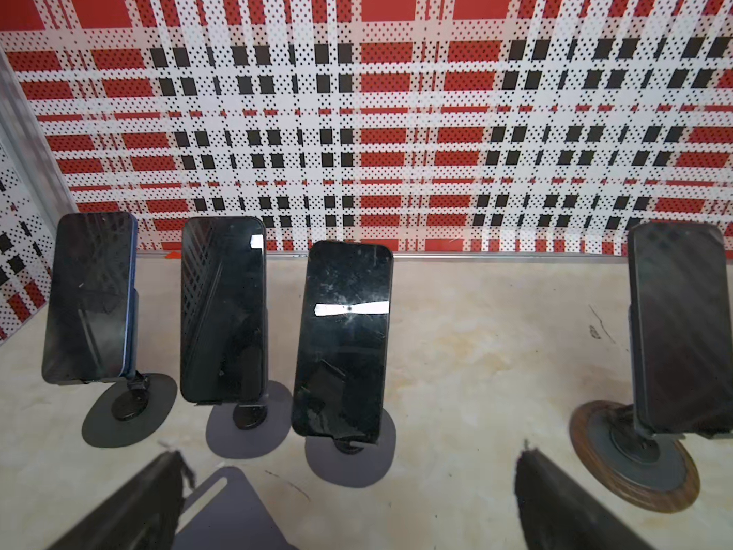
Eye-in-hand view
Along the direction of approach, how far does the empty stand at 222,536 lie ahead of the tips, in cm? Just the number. 5
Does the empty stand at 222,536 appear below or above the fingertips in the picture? below
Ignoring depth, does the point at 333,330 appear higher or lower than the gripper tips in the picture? higher
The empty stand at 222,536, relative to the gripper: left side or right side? left
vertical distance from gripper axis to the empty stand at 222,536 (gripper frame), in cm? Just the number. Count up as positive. -11
